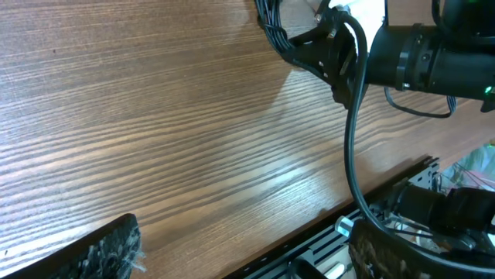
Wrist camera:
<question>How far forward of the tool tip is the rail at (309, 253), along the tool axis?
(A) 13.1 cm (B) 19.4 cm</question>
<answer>B</answer>
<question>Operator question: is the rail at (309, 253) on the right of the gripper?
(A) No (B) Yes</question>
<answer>B</answer>
